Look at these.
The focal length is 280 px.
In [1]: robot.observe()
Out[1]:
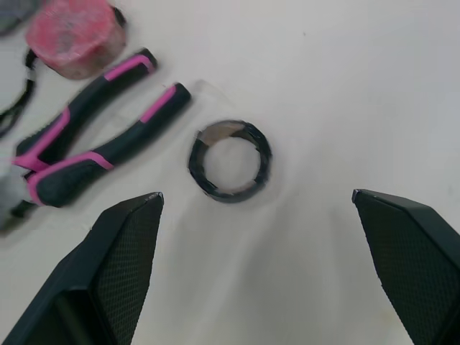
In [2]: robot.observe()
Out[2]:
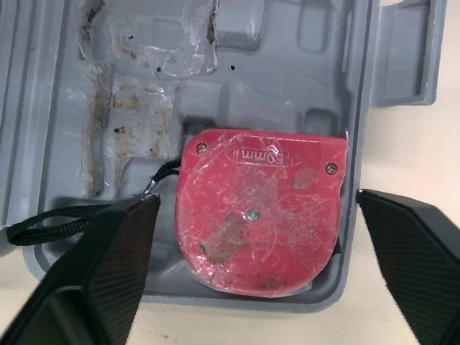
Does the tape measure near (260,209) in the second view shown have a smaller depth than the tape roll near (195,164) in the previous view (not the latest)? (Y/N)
Y.

